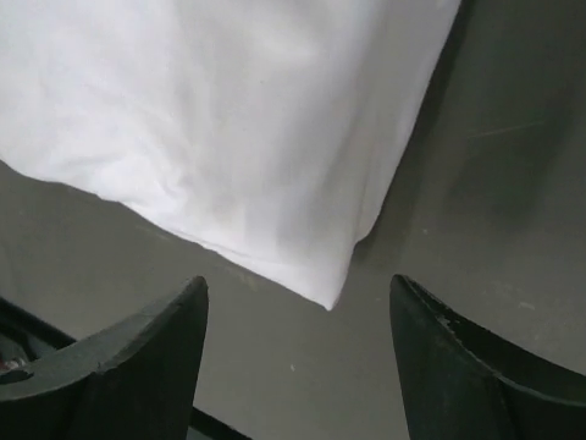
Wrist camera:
[request] For the surface at (474, 224) and the surface at (376, 37), which is farther from the camera? Use a full sentence.
[reply] Of the surface at (474, 224) and the surface at (376, 37), the one sitting further away is the surface at (474, 224).
[request] Give me the difference in range between the surface at (103, 75) and the surface at (195, 16), the first being farther. Use a full sentence.
[reply] How much farther the surface at (103, 75) is than the surface at (195, 16) from the camera: 2.3 centimetres.
[request] What is the true 3D distance from the surface at (195, 16) to the surface at (103, 75)? Use a full sentence.
[reply] The actual distance between the surface at (195, 16) and the surface at (103, 75) is close to 4.2 centimetres.
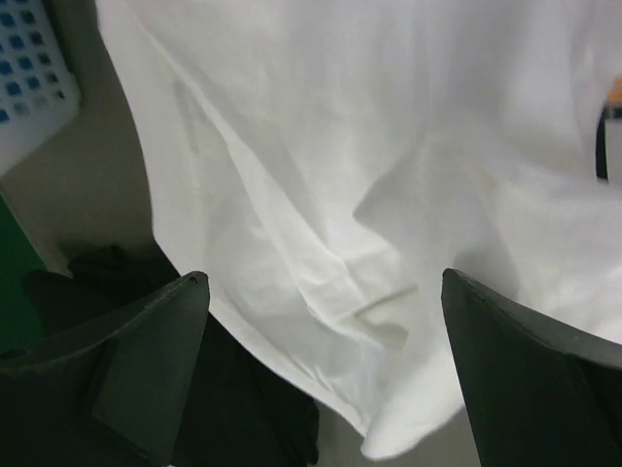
[request] For the surface at (89, 422) and the surface at (67, 105), which is farther from the camera? Use a full sentence.
[reply] Of the surface at (89, 422) and the surface at (67, 105), the one sitting further away is the surface at (67, 105).
[request] Give me the difference in range between the surface at (106, 107) and the surface at (162, 359), the first being farther. Use a full sentence.
[reply] How much farther the surface at (106, 107) is than the surface at (162, 359) from the camera: 15.5 centimetres.
[request] What is the true 3D distance from the surface at (184, 202) to the surface at (162, 359)? Use a full sentence.
[reply] The actual distance between the surface at (184, 202) and the surface at (162, 359) is close to 13.1 centimetres.
